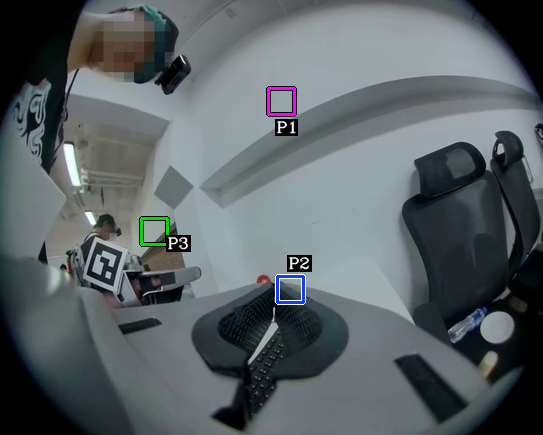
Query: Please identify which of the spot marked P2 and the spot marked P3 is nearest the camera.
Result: The spot marked P2
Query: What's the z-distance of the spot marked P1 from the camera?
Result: 49.7 centimeters
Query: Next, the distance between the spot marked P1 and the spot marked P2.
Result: 73.5 centimeters
